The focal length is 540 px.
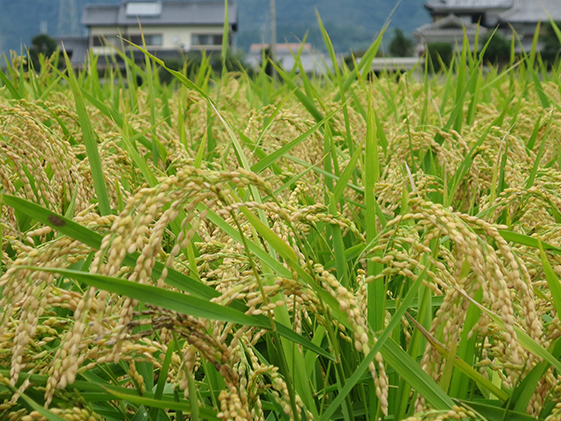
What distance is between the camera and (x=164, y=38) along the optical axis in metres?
78.3

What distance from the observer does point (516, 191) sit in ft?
3.97

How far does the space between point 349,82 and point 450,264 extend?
1.68 metres

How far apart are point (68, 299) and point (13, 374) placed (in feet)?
0.48

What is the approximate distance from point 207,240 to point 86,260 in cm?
31

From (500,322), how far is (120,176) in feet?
4.53

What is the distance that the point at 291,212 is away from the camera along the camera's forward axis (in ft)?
4.10

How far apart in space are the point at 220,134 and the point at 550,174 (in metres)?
1.76

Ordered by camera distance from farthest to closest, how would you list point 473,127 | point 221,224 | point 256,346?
point 473,127 > point 256,346 > point 221,224

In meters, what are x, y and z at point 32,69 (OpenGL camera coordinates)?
(-1.28, 0.73, -2.79)

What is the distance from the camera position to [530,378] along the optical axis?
0.89 metres

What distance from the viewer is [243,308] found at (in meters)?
0.89

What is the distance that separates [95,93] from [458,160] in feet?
8.14

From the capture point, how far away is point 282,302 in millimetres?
797

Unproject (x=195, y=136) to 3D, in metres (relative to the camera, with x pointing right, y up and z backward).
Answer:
(-0.48, 0.42, -3.06)

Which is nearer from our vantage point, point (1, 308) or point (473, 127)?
point (1, 308)

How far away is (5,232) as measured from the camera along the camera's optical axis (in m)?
1.51

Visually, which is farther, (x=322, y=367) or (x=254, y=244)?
(x=322, y=367)

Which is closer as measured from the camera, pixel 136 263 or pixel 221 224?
pixel 136 263

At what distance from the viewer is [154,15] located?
7982 centimetres

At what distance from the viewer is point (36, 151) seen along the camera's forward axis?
123cm

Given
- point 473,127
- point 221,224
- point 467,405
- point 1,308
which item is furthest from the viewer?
point 473,127

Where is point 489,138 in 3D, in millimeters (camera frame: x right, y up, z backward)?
(844, 291, -2193)
